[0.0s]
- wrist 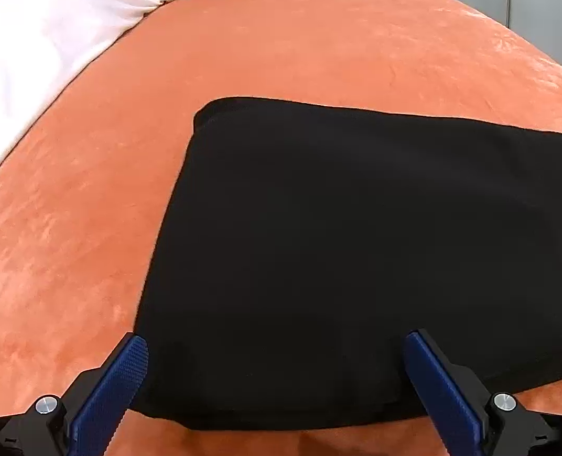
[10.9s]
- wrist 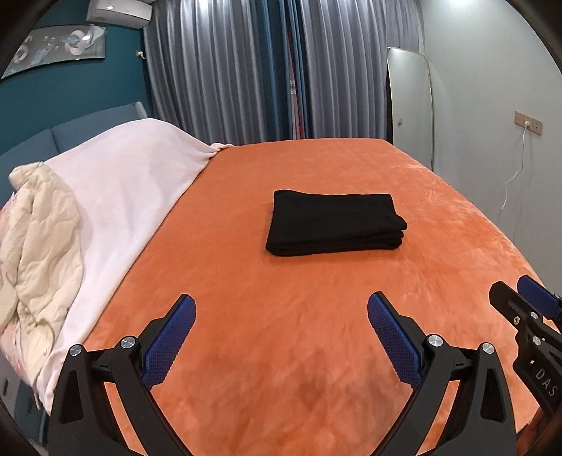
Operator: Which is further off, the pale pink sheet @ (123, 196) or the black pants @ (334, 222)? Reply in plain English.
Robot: The pale pink sheet is deeper.
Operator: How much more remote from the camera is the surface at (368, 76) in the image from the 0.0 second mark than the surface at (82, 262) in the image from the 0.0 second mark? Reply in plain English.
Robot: I'd say 15.2 centimetres.
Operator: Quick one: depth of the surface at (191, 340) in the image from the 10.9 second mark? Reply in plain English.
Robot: About 29.9 centimetres.
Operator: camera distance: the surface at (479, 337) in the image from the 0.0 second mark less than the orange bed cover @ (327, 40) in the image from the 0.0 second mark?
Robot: yep
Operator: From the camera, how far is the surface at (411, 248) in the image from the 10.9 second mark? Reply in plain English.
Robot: Maybe 42.7 centimetres.
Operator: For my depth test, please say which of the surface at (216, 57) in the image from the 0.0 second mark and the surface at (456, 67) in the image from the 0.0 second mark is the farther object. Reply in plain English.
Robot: That's the surface at (216, 57) in the image from the 0.0 second mark.
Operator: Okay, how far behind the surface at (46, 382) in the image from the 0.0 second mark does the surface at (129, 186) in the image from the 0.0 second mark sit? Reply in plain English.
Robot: Around 11.7 centimetres, I think.
